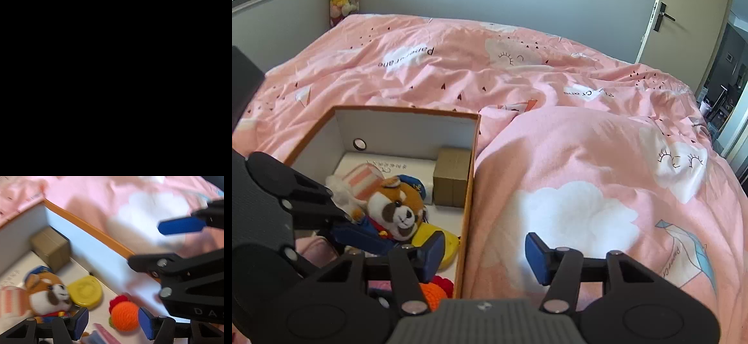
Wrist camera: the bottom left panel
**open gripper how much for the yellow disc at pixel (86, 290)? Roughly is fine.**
0.05 m

